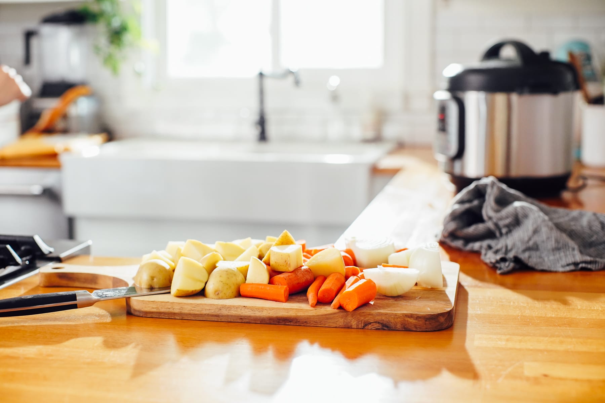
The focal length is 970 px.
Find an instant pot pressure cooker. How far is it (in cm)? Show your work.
Location: (509, 120)
Opposite edges: (444, 171), (573, 68)
Apparent span = sqrt((573 - 444)^2 + (171 - 68)^2) = 165 px
Actual span ≈ 31.3 cm
Distance from the camera = focal length * actual span / apparent span = 970 * 31.3 / 165 = 184.0 cm
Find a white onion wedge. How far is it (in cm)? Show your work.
Location: (392, 279)
Opposite edges: (365, 277), (415, 281)
Apparent span = sqrt((415 - 365)^2 + (281 - 277)^2) = 50 px
Actual span ≈ 6.4 cm
Distance from the camera = focal length * actual span / apparent span = 970 * 6.4 / 50 = 124.2 cm
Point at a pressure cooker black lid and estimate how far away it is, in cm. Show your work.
Location: (512, 73)
Opposite edges: (443, 72), (575, 73)
Apparent span = sqrt((575 - 443)^2 + (73 - 72)^2) = 132 px
Actual span ≈ 24.8 cm
Distance from the camera = focal length * actual span / apparent span = 970 * 24.8 / 132 = 182.2 cm
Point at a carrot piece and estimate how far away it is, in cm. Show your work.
Location: (265, 292)
Opposite edges: (239, 288), (288, 294)
Apparent span = sqrt((288 - 239)^2 + (294 - 288)^2) = 49 px
Actual span ≈ 6.2 cm
Distance from the camera = focal length * actual span / apparent span = 970 * 6.2 / 49 = 122.7 cm
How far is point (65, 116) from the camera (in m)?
2.94
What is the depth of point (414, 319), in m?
1.17
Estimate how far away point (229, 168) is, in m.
2.43
